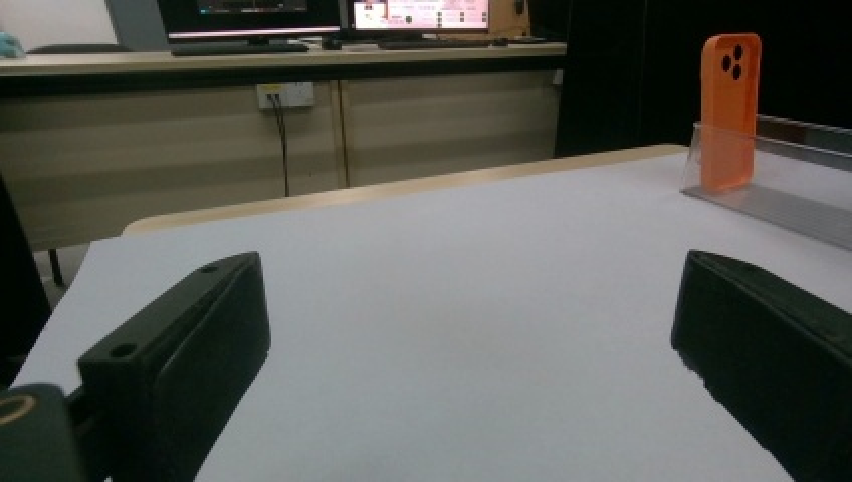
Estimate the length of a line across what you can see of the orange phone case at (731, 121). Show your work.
Real size ~ 14.7 cm
Edges: (731, 35), (731, 185)
Apparent size = 185 - 35 = 150 px
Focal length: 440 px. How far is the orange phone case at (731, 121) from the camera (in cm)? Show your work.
Depth = focal length * real size / apparent size = 440 * 14.7 / 150 = 43.1 cm
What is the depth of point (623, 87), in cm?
131.5
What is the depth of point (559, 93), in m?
1.818
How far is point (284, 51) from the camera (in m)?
1.457
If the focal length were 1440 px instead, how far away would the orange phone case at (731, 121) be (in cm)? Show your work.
Depth = focal length * real size / apparent size = 1440 * 14.7 / 150 = 141.1 cm
